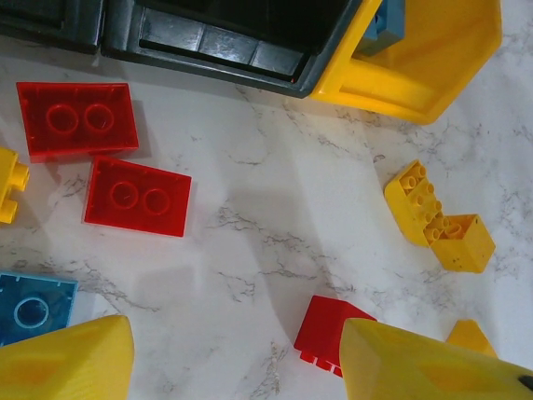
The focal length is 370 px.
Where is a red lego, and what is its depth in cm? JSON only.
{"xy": [72, 120], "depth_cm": 16.6}
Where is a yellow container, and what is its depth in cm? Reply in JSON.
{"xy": [409, 83], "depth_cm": 24.3}
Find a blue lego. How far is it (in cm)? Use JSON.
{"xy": [31, 305], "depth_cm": 15.6}
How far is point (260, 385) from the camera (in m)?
0.230
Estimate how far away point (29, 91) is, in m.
0.157
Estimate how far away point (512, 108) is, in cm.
39.3
